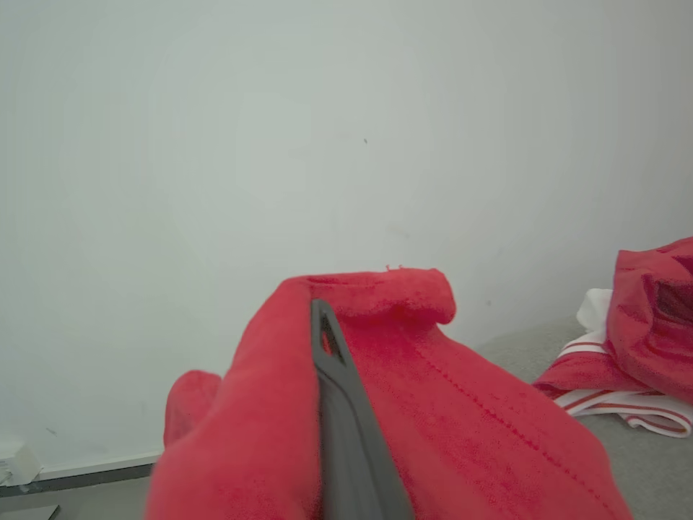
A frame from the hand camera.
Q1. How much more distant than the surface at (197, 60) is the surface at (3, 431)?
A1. 208 mm.

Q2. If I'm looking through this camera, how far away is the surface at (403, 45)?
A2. 506 mm.

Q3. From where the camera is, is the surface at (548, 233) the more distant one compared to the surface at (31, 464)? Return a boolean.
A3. False

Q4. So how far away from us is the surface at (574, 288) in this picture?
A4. 651 mm.

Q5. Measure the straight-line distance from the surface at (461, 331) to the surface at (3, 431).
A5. 1033 mm.

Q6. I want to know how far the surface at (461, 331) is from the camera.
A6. 666 mm.

